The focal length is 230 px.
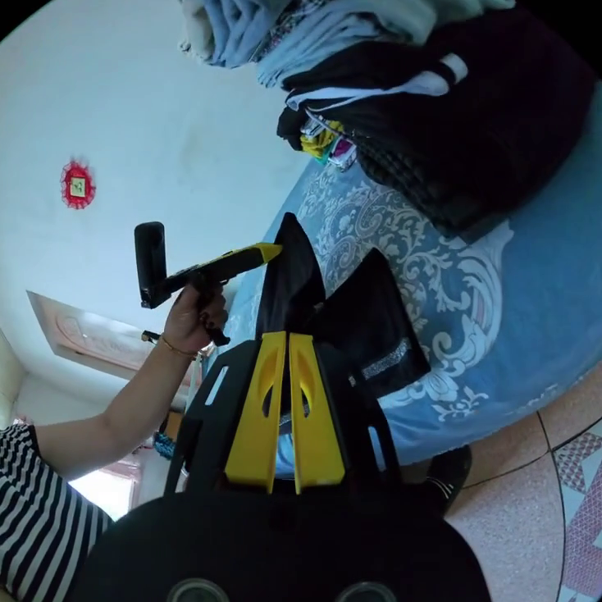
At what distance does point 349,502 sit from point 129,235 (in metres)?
1.577

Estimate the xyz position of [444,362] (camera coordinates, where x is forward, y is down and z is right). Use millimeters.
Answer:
(211, 59, 153)

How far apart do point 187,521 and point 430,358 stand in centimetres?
25.5

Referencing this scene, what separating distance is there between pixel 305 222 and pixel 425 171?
0.585 metres

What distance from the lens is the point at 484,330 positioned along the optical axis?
18.3 cm

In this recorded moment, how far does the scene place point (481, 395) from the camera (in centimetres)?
19.5

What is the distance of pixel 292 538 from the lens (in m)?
0.032

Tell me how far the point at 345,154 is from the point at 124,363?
2.978m

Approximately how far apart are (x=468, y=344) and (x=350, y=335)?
15.9 cm

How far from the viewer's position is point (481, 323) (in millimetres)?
186

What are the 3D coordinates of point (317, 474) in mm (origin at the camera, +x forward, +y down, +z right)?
(53, 49, 6)

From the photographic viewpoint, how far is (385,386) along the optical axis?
24.6 centimetres

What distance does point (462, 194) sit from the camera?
0.608 ft

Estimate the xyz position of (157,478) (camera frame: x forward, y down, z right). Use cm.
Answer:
(224.1, 249.0, -207.7)

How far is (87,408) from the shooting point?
2.283 meters

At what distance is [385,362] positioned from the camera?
0.834 feet

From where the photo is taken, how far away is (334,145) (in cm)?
58.3
